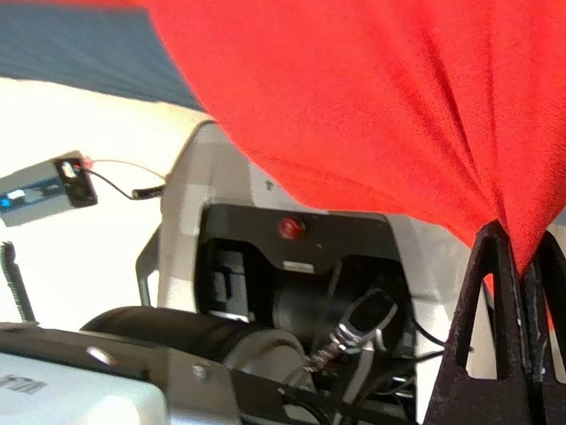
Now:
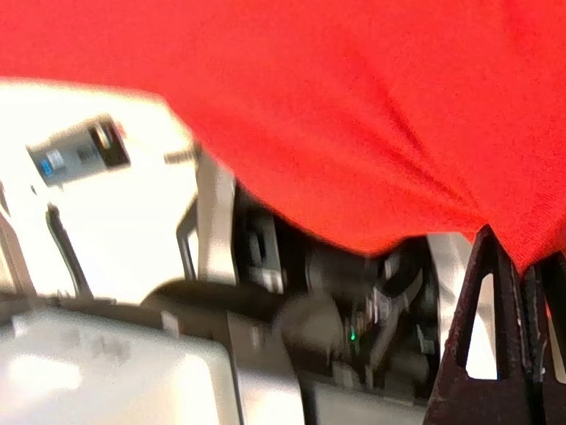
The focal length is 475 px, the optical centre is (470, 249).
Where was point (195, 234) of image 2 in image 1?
[155, 271]
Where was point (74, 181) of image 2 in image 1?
[35, 220]
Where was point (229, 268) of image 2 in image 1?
[190, 307]
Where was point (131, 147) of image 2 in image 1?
[99, 183]
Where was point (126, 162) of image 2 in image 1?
[91, 197]
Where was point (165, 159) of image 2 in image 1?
[133, 193]
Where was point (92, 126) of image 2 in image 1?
[59, 162]
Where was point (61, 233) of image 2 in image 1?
[12, 268]
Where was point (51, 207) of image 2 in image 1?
[6, 244]
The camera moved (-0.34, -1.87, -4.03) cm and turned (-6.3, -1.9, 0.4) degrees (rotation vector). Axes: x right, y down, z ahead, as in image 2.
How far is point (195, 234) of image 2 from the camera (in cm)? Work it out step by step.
Match in image 1: (155, 271)
Lens distortion: small
With the camera's turn undone = (155, 271) rotated by (6.3, 1.9, -0.4) degrees = (177, 221)
Shift in x = 177 − 195 = -18 px
Pixels from centre = 177 − 470 = -293 px
Depth = (focal length × move right − pixels from centre × move ahead) ÷ shift = (475 × (-0.34) − (-293) × (-4.03)) ÷ (-18) = (-161.5 − 1180.79) ÷ (-18) = -1342.29 ÷ (-18) = 74.6 cm
